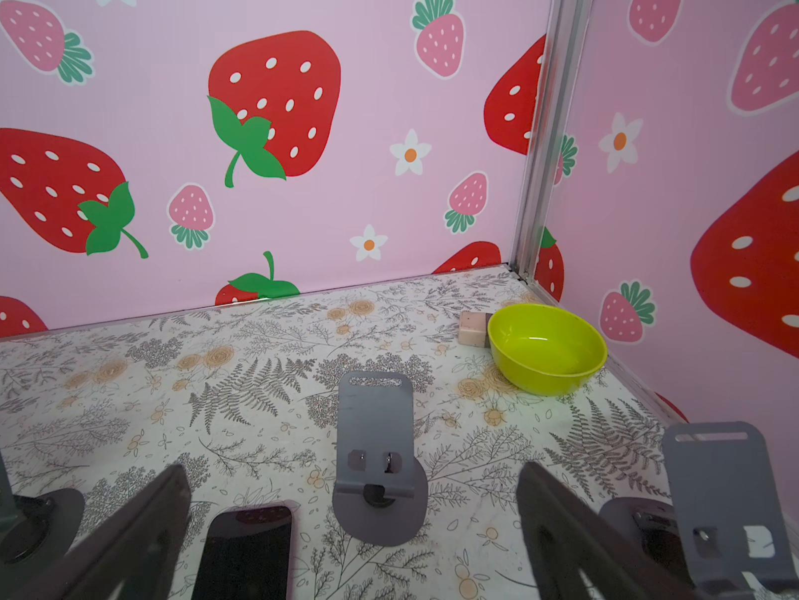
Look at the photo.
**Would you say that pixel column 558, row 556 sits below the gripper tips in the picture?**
Yes.

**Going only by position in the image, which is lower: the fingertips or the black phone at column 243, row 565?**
The black phone at column 243, row 565.

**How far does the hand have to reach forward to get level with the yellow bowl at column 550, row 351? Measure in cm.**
Approximately 26.1 cm.

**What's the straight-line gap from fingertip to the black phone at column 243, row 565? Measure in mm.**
Approximately 234 mm.

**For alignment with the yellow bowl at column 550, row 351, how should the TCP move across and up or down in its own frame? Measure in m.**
0.237 m to the right; 0.150 m down.

